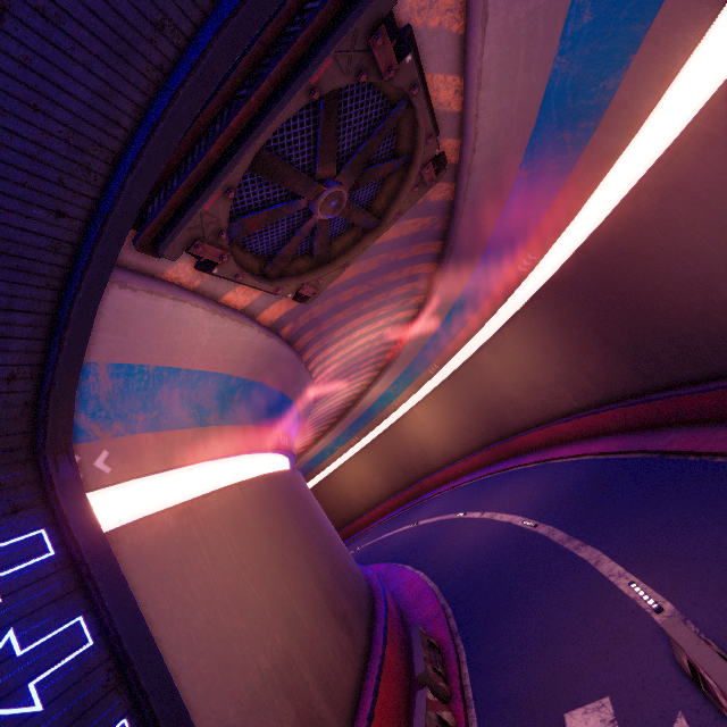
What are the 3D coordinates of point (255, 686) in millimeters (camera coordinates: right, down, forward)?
(-2112, 6293, 7078)

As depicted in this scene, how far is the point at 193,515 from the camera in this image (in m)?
8.50

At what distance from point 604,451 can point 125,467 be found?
18400 millimetres

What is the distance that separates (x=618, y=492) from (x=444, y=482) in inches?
898

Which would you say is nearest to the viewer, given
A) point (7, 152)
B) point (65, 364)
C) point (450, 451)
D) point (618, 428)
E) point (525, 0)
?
point (7, 152)

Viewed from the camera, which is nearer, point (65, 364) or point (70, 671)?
point (70, 671)

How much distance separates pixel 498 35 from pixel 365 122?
9.52 ft

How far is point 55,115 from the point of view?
4414 millimetres

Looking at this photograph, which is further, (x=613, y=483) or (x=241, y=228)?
(x=613, y=483)

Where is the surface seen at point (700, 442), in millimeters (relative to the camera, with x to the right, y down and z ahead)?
(11148, 2613, 12031)

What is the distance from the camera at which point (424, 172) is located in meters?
9.13

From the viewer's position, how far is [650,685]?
640 centimetres

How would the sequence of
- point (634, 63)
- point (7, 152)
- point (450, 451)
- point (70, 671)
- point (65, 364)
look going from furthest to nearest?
point (450, 451) > point (634, 63) > point (65, 364) > point (70, 671) > point (7, 152)

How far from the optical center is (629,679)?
6.73 m

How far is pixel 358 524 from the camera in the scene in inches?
1721

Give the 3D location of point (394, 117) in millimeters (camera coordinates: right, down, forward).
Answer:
(631, -4966, 7340)

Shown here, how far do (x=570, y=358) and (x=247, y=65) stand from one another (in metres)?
18.1

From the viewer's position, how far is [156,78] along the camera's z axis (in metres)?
4.84

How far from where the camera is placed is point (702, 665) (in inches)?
208

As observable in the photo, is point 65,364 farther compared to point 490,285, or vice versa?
point 490,285

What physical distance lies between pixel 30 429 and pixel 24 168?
12.7ft

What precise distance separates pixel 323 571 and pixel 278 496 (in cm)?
279

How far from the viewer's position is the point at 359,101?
7094mm
